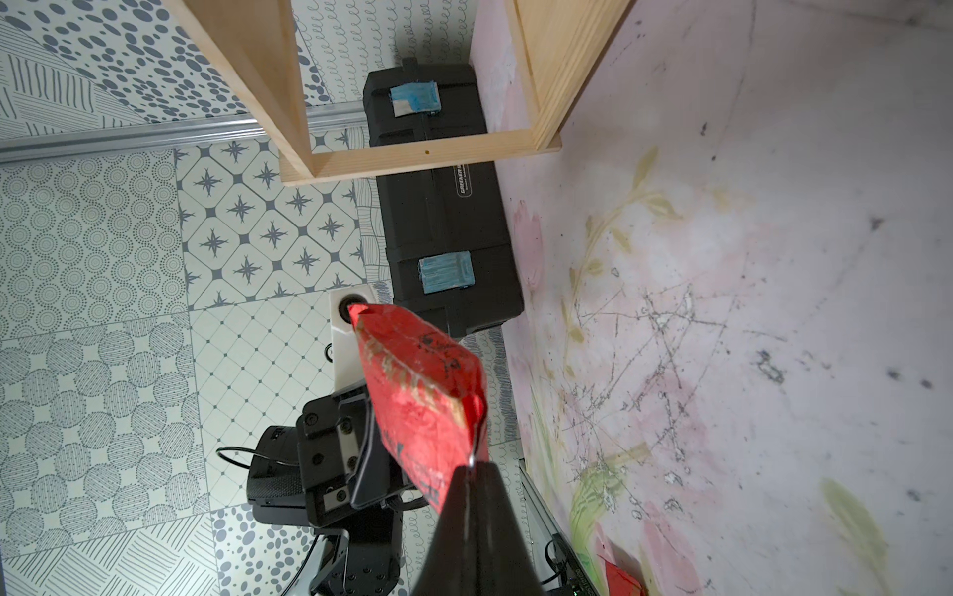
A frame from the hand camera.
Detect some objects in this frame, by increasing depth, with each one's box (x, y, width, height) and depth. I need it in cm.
1. wooden frame: [165, 0, 467, 185]; 22.5 cm
2. black toolbox: [363, 58, 161, 280]; 47.3 cm

